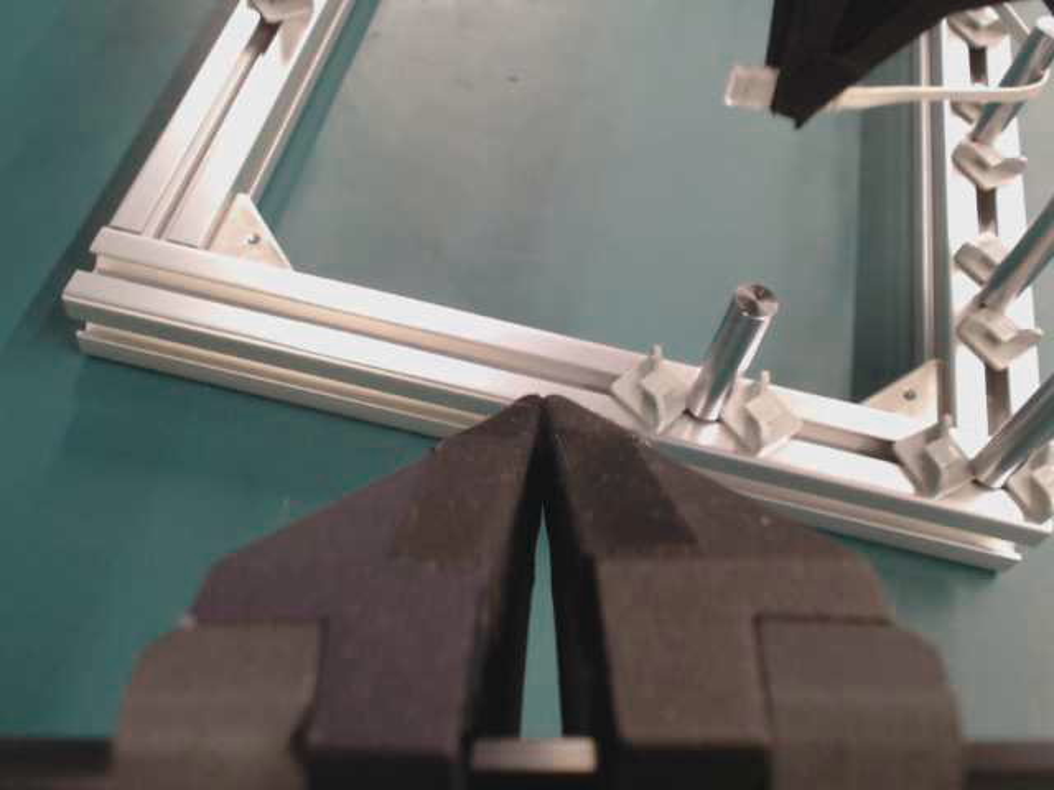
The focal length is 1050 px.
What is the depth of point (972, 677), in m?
0.314
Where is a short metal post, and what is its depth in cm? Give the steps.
Pixel: (751, 308)
Edge pixels: (711, 342), (750, 362)
Span in pixels = sqrt((750 - 711)^2 + (362 - 342)^2) = 44 px
Physical span: about 1.2 cm
Depth = focal length * physical span / span in pixels = 1050 * 1.2 / 44 = 28.6 cm
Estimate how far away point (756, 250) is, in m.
0.398
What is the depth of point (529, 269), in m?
0.380
